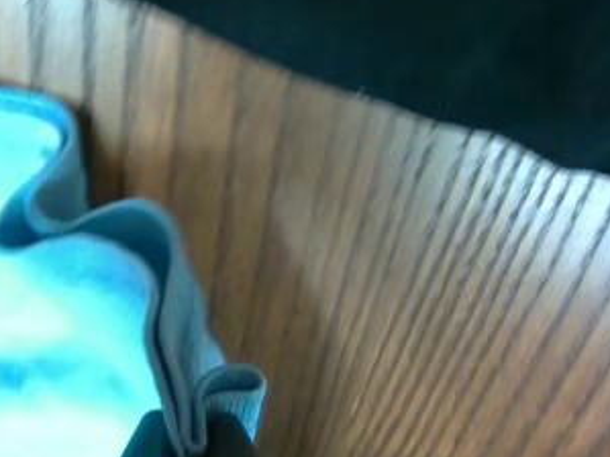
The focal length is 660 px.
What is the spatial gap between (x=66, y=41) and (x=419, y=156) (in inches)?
2.93

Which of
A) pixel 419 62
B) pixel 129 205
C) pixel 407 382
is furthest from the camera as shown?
pixel 407 382

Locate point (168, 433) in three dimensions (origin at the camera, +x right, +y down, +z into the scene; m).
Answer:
(-0.017, 0.026, 0.083)

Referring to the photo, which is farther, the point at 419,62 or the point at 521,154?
the point at 521,154

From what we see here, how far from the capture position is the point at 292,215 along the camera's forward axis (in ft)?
0.48

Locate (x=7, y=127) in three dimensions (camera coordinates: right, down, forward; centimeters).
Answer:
(-6.2, -2.1, 12.9)

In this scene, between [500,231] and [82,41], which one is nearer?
[82,41]

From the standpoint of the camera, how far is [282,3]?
112mm

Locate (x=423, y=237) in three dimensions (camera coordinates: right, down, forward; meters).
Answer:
(0.025, 0.002, 0.150)

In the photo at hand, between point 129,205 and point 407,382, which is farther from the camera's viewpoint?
point 407,382

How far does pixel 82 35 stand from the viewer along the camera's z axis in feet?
0.40

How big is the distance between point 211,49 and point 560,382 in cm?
11.6

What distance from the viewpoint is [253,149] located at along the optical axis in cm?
13.7

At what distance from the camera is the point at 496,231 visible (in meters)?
0.15

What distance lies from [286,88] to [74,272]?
0.06 meters

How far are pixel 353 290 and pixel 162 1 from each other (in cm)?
7.8

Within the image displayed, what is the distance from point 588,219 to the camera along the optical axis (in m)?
0.15

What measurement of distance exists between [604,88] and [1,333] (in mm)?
140

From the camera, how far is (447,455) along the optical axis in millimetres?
184

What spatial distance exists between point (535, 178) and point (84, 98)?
93mm

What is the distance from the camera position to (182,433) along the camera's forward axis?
84 mm

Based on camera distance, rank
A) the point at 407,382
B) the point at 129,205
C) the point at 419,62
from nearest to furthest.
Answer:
the point at 419,62 < the point at 129,205 < the point at 407,382

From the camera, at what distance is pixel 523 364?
0.556ft
